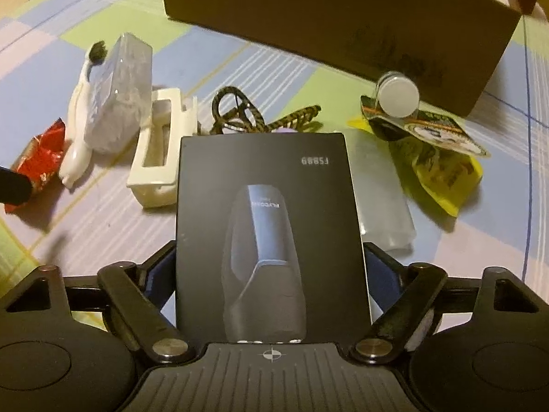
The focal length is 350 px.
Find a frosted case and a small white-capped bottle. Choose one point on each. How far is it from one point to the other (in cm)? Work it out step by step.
Frosted case: at (381, 201), depth ≈ 19.7 cm
Small white-capped bottle: at (398, 97), depth ≈ 22.9 cm
Gap in the image plane ≈ 7.3 cm
Depth gap = 22.9 - 19.7 = 3.2 cm
Total distance = √(gap in the image plane² + depth gap²) = √(7.3² + 3.2²) = 8.0 cm
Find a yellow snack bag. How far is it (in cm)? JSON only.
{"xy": [442, 164], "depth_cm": 22.7}
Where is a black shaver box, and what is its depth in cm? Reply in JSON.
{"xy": [270, 224], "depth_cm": 12.7}
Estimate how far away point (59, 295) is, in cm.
6.7
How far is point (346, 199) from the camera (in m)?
0.156
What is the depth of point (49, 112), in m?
0.263
